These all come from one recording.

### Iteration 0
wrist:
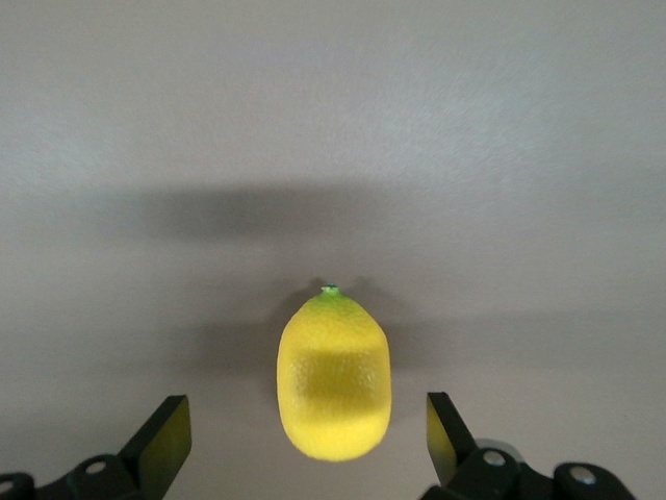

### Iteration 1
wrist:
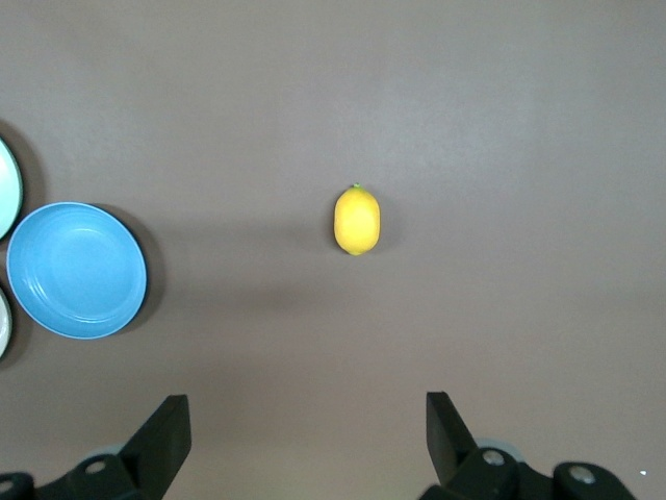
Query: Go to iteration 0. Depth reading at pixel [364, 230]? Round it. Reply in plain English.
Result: I'd estimate 23 cm.
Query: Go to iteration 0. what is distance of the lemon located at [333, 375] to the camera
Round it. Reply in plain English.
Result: Roughly 19 cm from the viewpoint.
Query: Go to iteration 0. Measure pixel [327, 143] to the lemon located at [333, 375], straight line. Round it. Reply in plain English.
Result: 12 cm
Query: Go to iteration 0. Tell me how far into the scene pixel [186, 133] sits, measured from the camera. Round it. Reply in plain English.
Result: Maybe 22 cm.
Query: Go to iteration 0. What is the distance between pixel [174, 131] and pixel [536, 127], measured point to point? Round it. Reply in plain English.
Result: Roughly 20 cm in a straight line.
